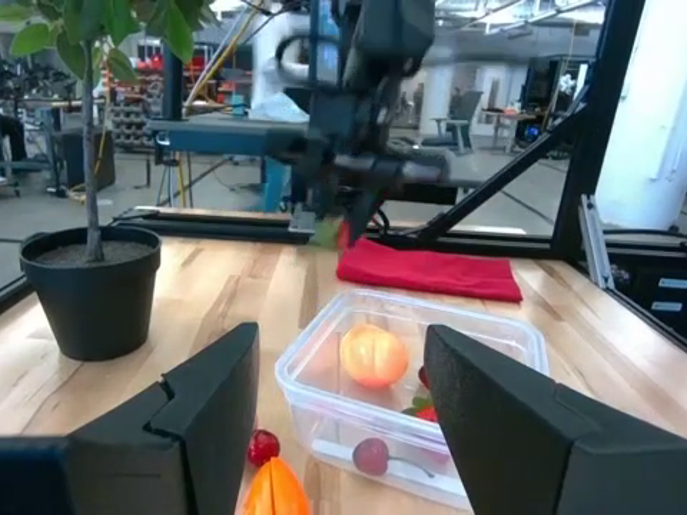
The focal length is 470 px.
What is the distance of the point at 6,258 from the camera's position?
2.450 metres

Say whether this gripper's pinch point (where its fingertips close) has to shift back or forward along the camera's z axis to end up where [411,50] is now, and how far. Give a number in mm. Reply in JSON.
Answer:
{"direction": "forward", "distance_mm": 244}

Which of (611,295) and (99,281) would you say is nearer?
(99,281)

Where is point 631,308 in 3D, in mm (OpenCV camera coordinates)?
(358, 64, 610)

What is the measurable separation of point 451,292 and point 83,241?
43.3 centimetres

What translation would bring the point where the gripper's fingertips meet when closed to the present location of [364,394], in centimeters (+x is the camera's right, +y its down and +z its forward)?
(1.6, 9.3, 27.6)

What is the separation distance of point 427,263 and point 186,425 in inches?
24.91

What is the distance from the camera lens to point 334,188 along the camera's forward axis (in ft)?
1.441

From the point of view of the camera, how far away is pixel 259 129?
3.316ft

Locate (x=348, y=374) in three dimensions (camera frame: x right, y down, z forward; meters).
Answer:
(0.003, 0.099, 0.395)

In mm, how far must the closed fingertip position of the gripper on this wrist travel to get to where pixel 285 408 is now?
288

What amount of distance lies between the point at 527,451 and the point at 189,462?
47mm

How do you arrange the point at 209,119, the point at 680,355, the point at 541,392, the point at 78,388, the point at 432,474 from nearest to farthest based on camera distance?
the point at 541,392, the point at 432,474, the point at 78,388, the point at 680,355, the point at 209,119

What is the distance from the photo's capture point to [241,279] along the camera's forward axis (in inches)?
23.73

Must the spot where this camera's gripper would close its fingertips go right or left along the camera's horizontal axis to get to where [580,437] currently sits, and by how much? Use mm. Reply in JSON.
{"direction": "right", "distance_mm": 30}

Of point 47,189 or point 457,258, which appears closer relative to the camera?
point 457,258

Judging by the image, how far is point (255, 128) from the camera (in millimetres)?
1015

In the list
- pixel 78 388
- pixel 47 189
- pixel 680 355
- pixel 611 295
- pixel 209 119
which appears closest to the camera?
pixel 78 388

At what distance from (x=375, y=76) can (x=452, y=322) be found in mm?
215

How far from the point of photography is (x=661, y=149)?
315.9cm

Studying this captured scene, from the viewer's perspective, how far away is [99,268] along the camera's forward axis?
36.2 cm

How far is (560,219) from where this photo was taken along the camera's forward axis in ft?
2.454

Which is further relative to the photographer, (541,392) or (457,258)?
(457,258)

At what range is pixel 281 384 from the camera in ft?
0.948

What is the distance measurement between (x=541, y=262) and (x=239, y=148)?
65.9cm

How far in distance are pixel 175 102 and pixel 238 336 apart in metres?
1.072

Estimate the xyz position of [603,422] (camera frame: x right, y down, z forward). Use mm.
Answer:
(35, 22, 65)
